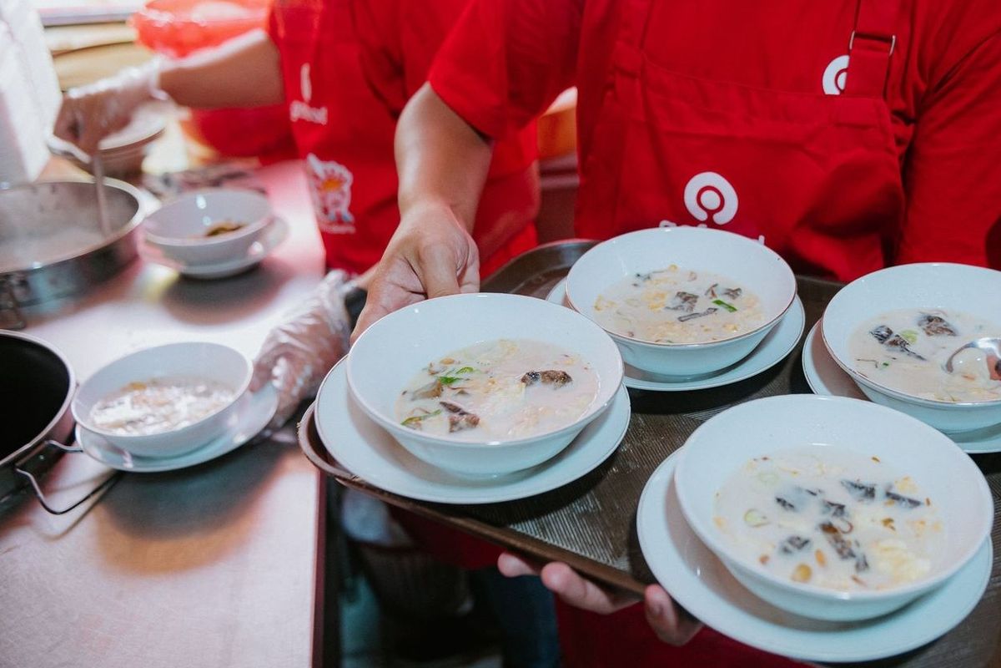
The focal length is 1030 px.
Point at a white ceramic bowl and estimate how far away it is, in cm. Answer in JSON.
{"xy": [840, 433], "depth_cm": 58.3}
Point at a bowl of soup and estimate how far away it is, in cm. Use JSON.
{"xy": [831, 503], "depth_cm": 54.9}
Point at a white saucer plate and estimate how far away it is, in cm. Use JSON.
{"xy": [440, 482], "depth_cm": 56.5}
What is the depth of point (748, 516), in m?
0.540
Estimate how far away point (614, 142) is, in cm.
81.6
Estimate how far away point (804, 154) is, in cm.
73.1
